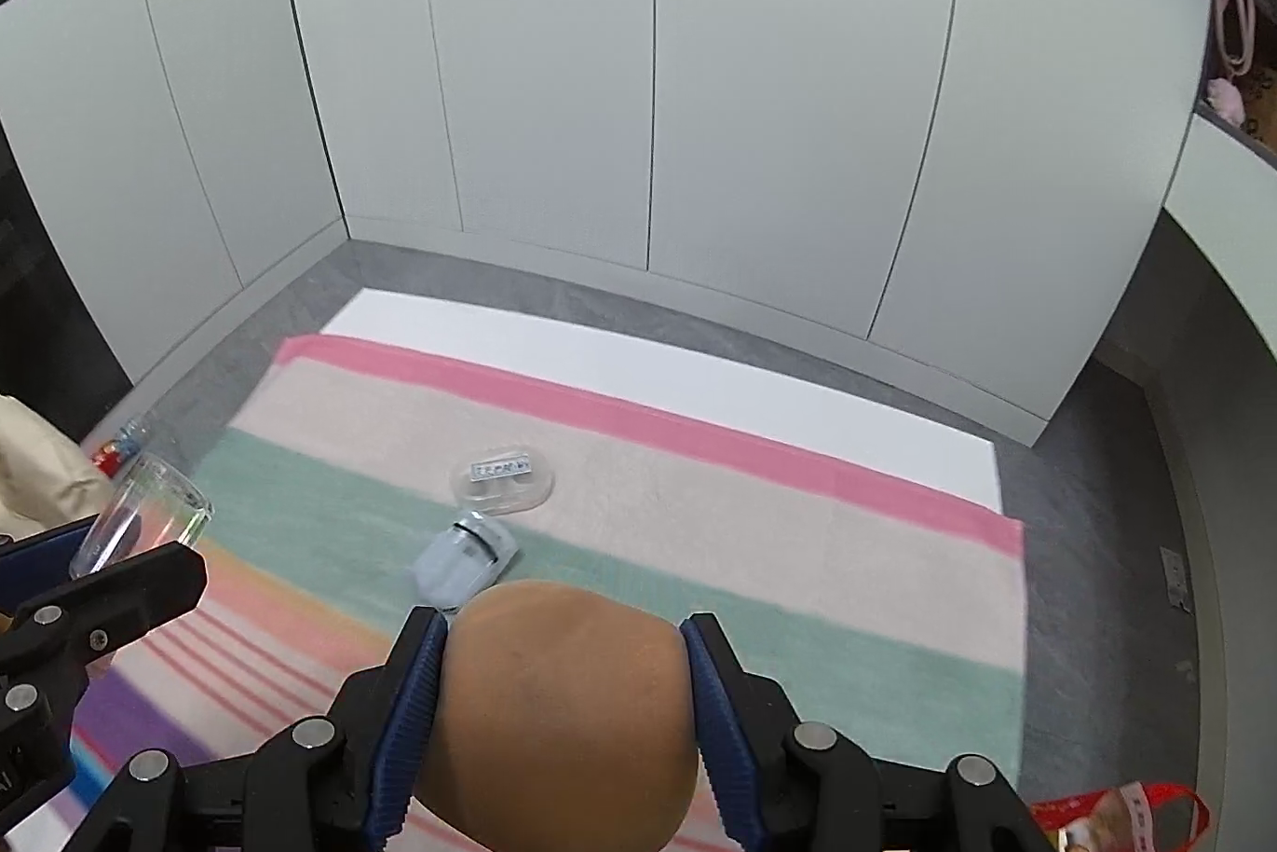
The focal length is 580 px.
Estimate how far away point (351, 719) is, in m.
0.082
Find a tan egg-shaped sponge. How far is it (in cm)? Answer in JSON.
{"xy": [563, 737], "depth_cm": 9.5}
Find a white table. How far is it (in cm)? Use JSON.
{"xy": [646, 355], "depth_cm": 40.5}
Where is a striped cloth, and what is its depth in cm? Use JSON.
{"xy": [833, 560], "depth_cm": 29.6}
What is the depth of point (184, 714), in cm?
25.1
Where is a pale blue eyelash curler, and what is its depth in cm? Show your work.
Position in the image: (461, 565)
Opposite edges: (418, 602), (503, 524)
Apparent span = sqrt((503 - 418)^2 + (602 - 524)^2) = 115 px
True span: about 6.2 cm
Depth = focal length * true span / apparent span = 580 * 6.2 / 115 = 31.3 cm
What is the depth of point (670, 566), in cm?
30.1
